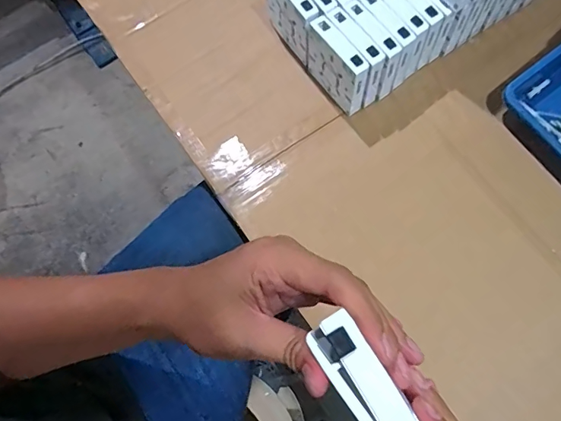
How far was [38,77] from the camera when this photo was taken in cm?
149.6

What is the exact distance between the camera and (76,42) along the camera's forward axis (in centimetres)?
151.0

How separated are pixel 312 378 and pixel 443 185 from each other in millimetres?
372

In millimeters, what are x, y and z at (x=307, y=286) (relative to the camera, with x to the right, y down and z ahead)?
(14, 40, 231)

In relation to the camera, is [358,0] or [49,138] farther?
[49,138]

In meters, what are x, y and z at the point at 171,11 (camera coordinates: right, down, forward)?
(-0.150, -0.275, 0.637)

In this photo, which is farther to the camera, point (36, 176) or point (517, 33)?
point (36, 176)

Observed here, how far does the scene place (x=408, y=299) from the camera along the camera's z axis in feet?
1.57

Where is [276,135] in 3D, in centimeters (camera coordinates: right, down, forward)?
(-0.4, -9.3, 56.0)

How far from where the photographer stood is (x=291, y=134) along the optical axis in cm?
56.0

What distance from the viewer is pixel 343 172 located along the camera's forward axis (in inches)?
21.29

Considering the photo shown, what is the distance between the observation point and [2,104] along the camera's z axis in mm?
1488

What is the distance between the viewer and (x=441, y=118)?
0.55 meters

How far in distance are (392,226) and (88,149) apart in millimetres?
1186

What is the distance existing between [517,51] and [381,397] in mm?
529

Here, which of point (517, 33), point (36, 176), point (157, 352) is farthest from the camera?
point (36, 176)

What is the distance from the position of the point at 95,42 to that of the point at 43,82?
210mm

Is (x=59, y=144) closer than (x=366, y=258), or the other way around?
(x=366, y=258)

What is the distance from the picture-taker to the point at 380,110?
56.0cm

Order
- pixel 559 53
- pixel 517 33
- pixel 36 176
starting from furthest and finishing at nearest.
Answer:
1. pixel 36 176
2. pixel 517 33
3. pixel 559 53

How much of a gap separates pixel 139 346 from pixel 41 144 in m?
1.23

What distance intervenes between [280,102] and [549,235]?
1.171 feet

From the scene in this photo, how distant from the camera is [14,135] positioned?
142.0 cm
